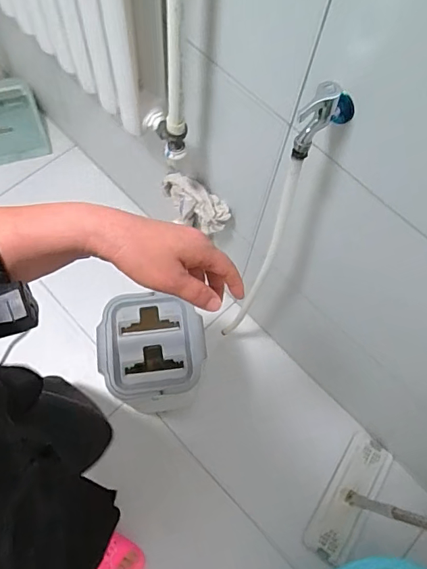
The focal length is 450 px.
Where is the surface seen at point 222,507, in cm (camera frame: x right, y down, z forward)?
(2.5, 61.3, 122.5)

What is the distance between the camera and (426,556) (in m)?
1.189

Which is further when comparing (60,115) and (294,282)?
(60,115)

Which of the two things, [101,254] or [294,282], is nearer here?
[101,254]

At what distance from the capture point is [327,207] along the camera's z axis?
2.900 ft

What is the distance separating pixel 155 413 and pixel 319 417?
0.467 m

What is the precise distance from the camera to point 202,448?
1306 millimetres

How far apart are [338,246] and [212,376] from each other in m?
0.619

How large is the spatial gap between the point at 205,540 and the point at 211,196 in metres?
0.903

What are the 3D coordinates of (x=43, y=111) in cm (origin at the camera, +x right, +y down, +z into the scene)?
(-56.4, -57.3, 148.1)

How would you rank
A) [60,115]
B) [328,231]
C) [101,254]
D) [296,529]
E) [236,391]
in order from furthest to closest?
[60,115] → [236,391] → [296,529] → [328,231] → [101,254]

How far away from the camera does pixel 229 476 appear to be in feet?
4.159

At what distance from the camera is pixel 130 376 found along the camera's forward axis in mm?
956

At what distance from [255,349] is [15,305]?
108.0 centimetres

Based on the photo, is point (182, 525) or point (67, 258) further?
point (182, 525)

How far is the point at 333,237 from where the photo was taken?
0.922 meters

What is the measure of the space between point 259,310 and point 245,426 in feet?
1.183

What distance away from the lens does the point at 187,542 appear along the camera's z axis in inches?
47.09

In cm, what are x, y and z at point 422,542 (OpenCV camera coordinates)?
(56.3, 69.6, 120.3)

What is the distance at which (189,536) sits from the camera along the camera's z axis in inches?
47.31

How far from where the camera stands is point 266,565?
1140 mm

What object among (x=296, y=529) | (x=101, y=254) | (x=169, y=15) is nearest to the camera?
(x=101, y=254)

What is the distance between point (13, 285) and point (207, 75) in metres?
0.567
